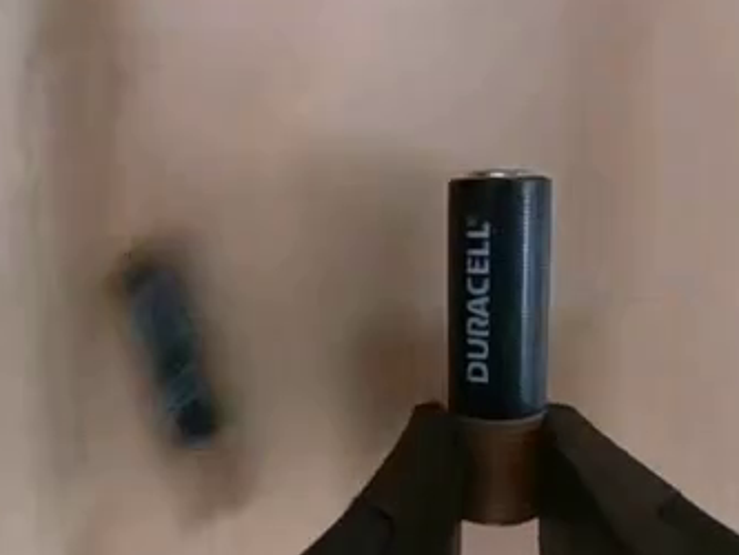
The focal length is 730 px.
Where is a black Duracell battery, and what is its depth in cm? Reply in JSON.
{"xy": [498, 314], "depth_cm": 9.5}
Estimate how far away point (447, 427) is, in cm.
9.7
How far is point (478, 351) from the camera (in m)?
0.096
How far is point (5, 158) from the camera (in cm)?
11.5
